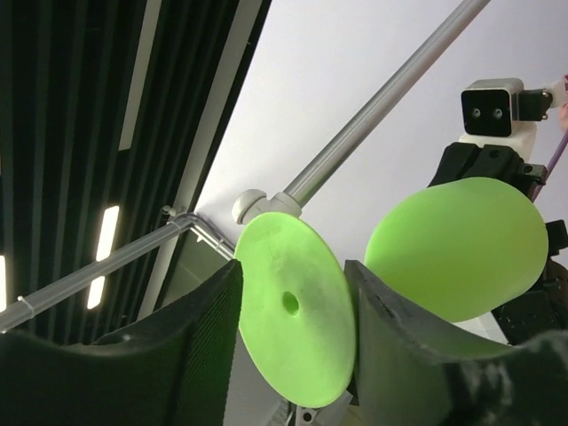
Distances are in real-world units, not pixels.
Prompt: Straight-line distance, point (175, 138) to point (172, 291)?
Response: 5.5 feet

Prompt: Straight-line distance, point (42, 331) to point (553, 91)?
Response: 11.5 feet

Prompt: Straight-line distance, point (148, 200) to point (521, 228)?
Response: 9.7 feet

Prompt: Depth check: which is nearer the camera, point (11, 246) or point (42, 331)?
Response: Point (11, 246)

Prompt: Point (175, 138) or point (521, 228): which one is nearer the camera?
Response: Point (521, 228)

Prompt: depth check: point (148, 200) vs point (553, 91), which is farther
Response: Point (148, 200)

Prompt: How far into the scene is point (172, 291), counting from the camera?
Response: 12.3 feet

